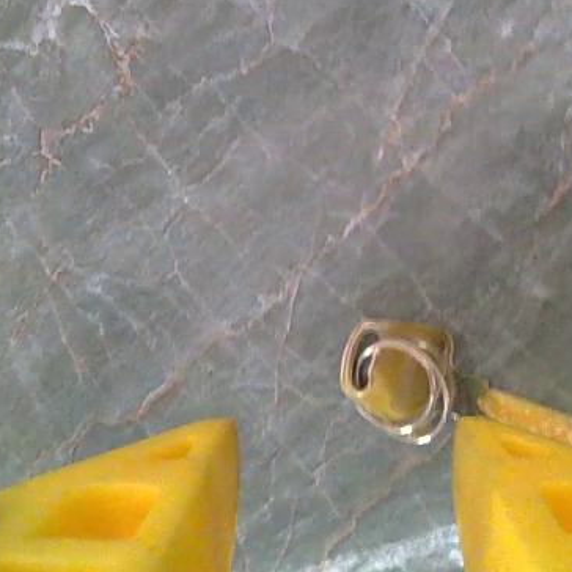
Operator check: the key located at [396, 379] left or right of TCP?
Looks like right.
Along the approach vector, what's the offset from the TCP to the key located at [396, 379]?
I'd say 2.9 cm.
